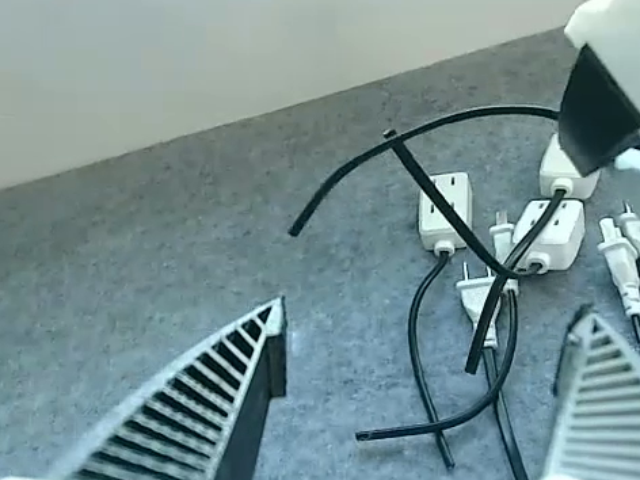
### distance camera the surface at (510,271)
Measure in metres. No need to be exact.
0.30

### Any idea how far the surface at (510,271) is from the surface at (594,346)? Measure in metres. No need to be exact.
0.20

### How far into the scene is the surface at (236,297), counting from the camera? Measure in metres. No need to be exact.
0.37

